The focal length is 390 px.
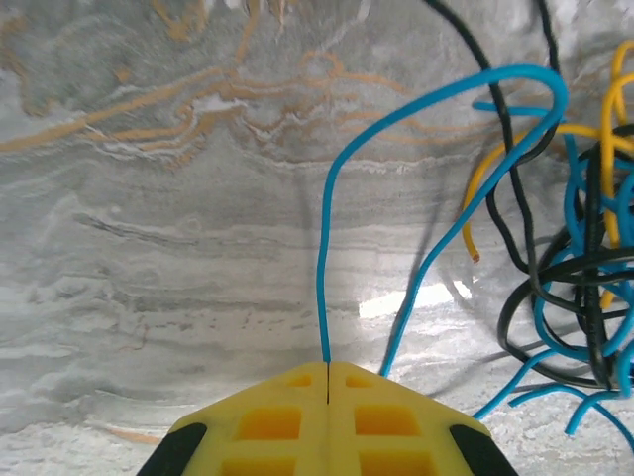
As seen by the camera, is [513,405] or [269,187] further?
[513,405]

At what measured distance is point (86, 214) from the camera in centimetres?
8.6

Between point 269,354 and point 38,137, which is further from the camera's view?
point 269,354

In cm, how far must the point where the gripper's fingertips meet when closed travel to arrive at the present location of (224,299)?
3.2

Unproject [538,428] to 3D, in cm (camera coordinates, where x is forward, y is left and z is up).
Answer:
(12.2, -6.9, -6.0)

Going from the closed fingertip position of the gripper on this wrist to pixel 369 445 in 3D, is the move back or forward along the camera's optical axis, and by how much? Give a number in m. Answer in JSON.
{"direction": "back", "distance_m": 0.034}

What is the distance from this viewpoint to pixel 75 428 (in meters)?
0.10

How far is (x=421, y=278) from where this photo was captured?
0.10 meters

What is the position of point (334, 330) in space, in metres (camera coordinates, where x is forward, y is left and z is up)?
(0.102, -0.003, -0.024)

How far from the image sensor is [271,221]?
0.09 metres

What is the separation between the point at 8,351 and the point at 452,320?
0.364 ft

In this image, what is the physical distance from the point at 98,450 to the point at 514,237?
123 mm

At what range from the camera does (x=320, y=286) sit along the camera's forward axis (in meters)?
0.10

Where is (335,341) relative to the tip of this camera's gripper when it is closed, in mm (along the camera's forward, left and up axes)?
(10, -2, 8)

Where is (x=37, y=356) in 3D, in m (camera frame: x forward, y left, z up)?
(0.092, 0.068, -0.028)

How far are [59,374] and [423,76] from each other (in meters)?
0.11

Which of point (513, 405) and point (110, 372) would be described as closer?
point (110, 372)

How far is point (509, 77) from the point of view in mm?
91

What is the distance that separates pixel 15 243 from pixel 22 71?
0.118ft

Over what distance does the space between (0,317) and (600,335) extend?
142 mm

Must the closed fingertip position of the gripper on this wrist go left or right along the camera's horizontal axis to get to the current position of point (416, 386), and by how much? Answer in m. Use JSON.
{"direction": "right", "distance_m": 0.026}

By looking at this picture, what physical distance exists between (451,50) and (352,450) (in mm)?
85

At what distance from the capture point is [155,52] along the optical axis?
80mm

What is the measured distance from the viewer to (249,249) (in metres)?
0.09

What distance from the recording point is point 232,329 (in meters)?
0.10
